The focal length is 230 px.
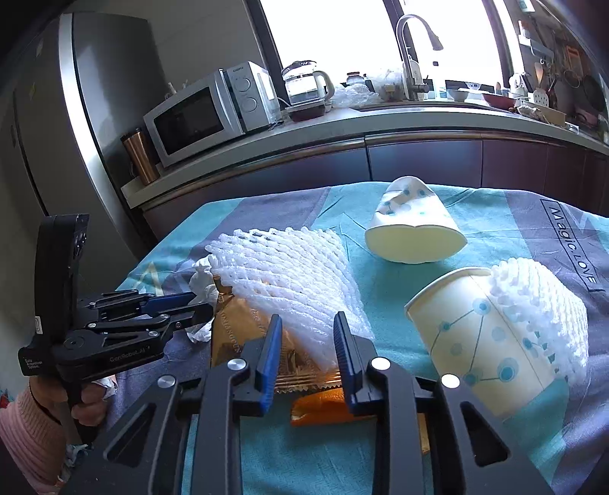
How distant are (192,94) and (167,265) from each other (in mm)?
621

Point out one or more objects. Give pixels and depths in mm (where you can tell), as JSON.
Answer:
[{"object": "white foam net", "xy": [289, 281]}, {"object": "kettle", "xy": [308, 83], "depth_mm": 721}, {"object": "gold foil wrapper", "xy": [236, 327], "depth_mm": 129}, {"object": "microwave", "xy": [205, 114], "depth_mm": 594}, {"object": "sink tap", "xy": [436, 42]}]

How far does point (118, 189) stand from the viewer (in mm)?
566

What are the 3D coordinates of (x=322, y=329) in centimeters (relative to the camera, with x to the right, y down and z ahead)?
(0.9, 3.4, 11.9)

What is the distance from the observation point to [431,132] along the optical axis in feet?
1.455

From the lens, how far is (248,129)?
0.651 meters

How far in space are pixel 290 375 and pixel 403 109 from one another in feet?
2.207

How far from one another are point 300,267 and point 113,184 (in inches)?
31.30

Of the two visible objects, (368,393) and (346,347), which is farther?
(346,347)

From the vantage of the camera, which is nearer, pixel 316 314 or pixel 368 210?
pixel 316 314

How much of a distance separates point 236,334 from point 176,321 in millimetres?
67

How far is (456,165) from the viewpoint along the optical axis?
0.482 m

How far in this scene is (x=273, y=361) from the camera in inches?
3.42

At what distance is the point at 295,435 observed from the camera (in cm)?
11.1

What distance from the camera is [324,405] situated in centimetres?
10.8

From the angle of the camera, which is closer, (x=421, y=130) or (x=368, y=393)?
(x=368, y=393)

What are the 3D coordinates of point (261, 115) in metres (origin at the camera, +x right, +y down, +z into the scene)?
(-0.142, -0.471, 0.629)

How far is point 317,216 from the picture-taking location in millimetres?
291
